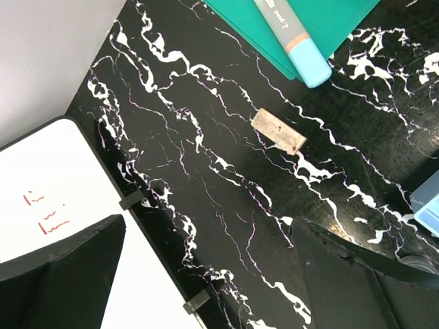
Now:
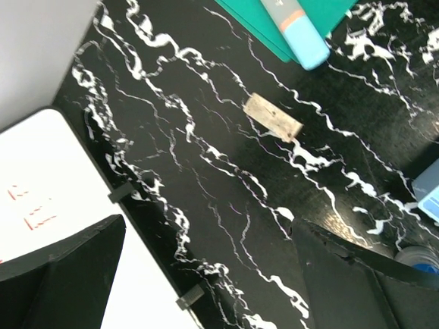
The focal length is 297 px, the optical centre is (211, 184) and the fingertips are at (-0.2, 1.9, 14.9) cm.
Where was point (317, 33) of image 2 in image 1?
[320, 54]
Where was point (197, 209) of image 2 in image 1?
[204, 217]
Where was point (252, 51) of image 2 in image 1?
[259, 69]
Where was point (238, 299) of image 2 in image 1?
[243, 304]
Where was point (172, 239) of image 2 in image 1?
[180, 245]
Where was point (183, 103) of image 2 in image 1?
[192, 116]
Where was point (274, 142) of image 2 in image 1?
[279, 154]
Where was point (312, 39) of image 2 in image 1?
[315, 60]
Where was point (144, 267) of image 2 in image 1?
[152, 272]
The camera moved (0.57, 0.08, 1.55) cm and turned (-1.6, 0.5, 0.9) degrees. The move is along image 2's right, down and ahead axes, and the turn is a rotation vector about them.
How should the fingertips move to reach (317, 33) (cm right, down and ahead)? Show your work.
Same point in image 1: (320, 54)
Lens distortion: small
With the camera's turn undone = (320, 54) rotated by (1.6, -0.5, -0.9) degrees = (316, 43)
Parallax in y = 43 - 33 = 10 px
Pixels from centre = 43 - 184 = -141 px
Depth = (focal length · move down - pixels from centre · move ahead) / parallax = (297 · 0.08 - (-141) · 1.55) / 10 = (23.76 - (-218.55)) / 10 = 242.31 / 10 = 24.2 cm
Right of the camera ≈ 8.8 cm
Down from the camera ≈ -12.5 cm
From the fingertips = (right, down, depth) - fingertips = (8.8, -12.5, 24.2) - (-0.2, 1.9, 14.9) = (9.0, -14.4, 9.3) cm
Between the fingers? no
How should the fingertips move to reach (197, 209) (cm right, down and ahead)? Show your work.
Same point in image 1: (204, 217)
Lens distortion: small
With the camera's turn undone = (204, 217) rotated by (1.6, -0.5, -0.9) degrees = (202, 209)
Parallax in x = 202 - 197 = 5 px, too small to triangulate
Depth ≈ 33.8 cm
Right of the camera = (x - centre x) · depth / focal length = (197 - 211) · 33.8 / 297 = -1.6 cm
Down from the camera = (y - centre y) · depth / focal length = (209 - 184) · 33.8 / 297 = 2.8 cm
From the fingertips = (right, down, depth) - fingertips = (-1.6, 2.8, 33.8) - (-0.2, 1.9, 14.9) = (-1.4, 0.9, 18.9) cm
Between the fingers? no
